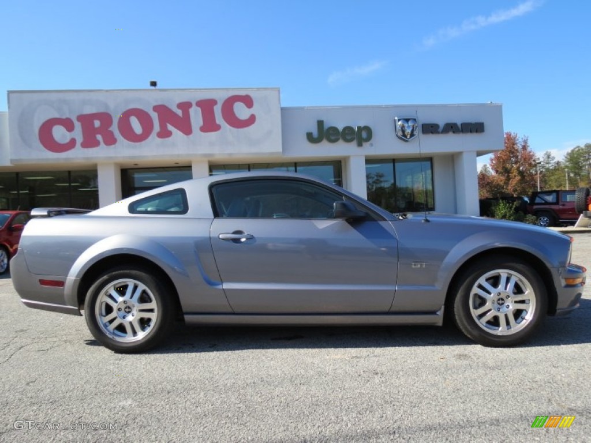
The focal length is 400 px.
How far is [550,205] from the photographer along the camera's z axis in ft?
58.5

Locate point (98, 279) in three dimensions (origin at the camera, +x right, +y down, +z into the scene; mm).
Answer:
(-1741, 514, 3521)

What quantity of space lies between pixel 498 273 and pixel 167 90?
13529 mm

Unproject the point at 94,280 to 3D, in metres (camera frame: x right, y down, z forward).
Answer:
(-1.83, 0.54, 3.62)

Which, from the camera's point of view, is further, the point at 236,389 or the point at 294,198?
the point at 294,198

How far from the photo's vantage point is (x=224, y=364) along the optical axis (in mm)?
3277

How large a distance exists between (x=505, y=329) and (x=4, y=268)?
1037cm

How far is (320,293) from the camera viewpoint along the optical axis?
3.41m

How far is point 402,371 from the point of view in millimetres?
3047

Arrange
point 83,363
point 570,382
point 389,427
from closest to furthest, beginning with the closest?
1. point 389,427
2. point 570,382
3. point 83,363

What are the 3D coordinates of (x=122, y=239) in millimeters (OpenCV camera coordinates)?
(-1525, 155, 3508)

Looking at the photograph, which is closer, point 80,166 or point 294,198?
point 294,198

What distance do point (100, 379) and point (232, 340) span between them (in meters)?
1.20

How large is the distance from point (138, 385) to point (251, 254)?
1310mm

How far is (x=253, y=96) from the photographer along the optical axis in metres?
14.6

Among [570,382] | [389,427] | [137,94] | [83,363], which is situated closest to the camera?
[389,427]

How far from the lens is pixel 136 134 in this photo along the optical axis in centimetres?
1417

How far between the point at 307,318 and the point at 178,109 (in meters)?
12.6

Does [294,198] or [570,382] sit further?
[294,198]

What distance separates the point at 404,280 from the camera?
342 cm

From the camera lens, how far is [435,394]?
2.68 metres

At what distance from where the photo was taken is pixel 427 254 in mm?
3418

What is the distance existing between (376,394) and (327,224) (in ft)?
4.67
